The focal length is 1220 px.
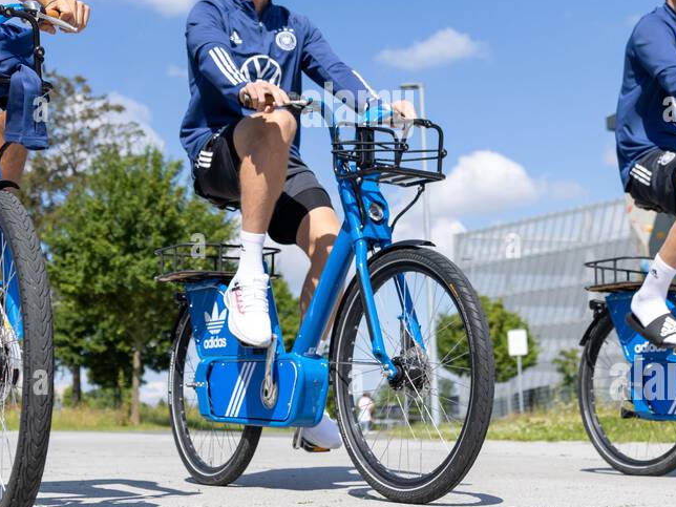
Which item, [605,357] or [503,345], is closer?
[605,357]

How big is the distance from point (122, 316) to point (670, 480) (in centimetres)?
2374

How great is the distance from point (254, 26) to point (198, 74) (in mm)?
319

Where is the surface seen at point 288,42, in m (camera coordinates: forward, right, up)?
(5.26, -0.22, 0.92)

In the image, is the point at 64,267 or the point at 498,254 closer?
the point at 64,267

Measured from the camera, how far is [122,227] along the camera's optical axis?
2779 cm

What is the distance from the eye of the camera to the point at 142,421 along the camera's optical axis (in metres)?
28.3

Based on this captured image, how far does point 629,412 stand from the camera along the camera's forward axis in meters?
5.79

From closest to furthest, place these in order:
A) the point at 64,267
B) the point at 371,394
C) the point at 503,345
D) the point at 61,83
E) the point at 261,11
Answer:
the point at 371,394 → the point at 261,11 → the point at 64,267 → the point at 61,83 → the point at 503,345

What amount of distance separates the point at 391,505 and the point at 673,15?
2.86 m

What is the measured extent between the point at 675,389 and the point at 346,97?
1997mm

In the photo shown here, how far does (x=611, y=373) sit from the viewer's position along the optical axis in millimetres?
6165

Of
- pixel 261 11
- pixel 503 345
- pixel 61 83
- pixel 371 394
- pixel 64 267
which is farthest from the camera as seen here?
pixel 503 345

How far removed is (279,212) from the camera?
5.15m

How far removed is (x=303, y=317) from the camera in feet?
16.4

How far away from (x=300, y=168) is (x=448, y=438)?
62.0 inches

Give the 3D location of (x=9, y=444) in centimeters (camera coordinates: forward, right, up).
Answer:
(324, -85, -50)

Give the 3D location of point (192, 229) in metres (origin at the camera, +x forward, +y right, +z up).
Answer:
(28.14, -3.35, 0.56)

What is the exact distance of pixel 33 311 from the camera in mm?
3004

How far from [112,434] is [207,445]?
11.0 m

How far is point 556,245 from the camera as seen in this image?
61.1 metres

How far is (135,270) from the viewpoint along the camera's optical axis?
88.6 feet
